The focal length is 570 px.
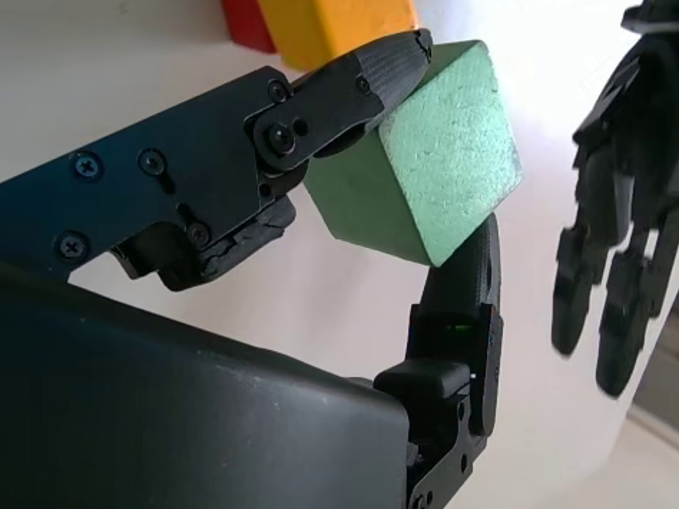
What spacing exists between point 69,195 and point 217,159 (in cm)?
2.2

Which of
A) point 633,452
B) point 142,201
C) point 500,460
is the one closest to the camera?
point 142,201

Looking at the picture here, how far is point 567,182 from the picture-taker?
0.500m

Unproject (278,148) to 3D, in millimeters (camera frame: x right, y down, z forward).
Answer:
(-10, -17, 91)

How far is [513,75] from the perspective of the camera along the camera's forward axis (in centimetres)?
40.8

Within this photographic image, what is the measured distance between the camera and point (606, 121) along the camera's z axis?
0.950 feet

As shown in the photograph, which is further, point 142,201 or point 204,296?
point 204,296

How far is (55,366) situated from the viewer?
5.4 centimetres

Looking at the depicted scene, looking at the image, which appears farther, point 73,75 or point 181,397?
point 73,75

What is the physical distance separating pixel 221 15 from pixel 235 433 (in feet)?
0.874

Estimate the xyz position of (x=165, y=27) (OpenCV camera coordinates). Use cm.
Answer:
(-8.4, -10.9, 27.6)

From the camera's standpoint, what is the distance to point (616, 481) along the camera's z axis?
849 mm

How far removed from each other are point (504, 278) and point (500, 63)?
198 millimetres

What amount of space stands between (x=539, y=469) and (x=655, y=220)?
0.543m

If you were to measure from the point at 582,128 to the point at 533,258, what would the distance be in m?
0.243

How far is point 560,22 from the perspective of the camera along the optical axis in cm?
41.2

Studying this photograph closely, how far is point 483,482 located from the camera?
0.657m

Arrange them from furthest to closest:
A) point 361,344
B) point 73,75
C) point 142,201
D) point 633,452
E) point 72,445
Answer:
point 633,452, point 361,344, point 73,75, point 142,201, point 72,445

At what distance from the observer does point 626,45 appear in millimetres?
462

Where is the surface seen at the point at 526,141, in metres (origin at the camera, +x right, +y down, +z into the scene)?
(0.150, -0.090, 0.446)

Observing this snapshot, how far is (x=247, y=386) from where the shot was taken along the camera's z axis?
0.068 meters

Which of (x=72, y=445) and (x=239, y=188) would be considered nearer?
(x=72, y=445)
